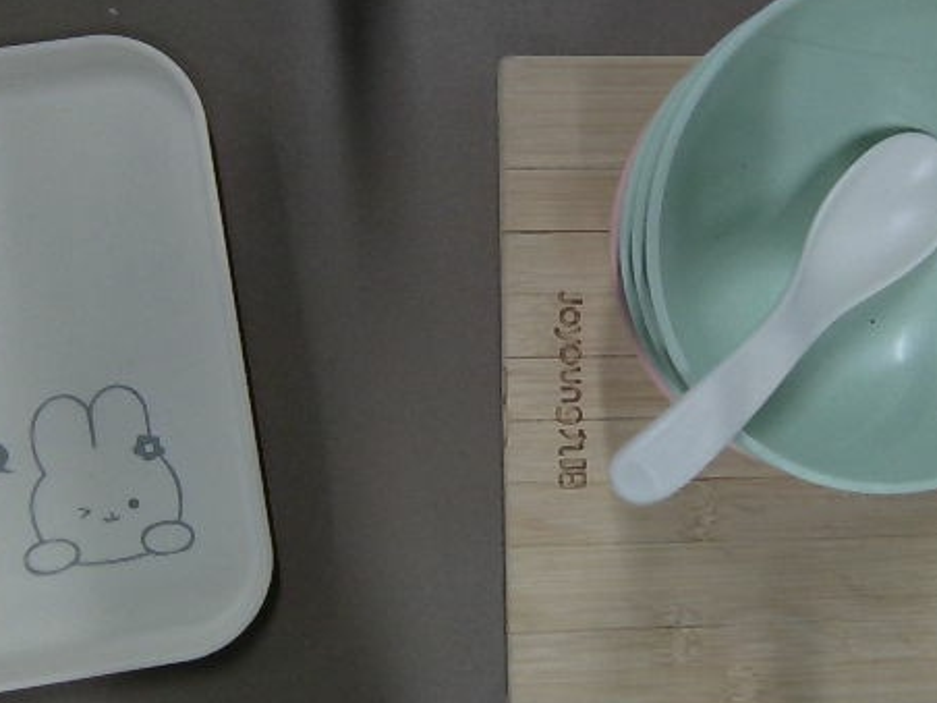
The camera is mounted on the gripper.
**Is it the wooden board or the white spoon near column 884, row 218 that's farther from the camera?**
the wooden board

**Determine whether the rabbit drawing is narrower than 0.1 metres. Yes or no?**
yes

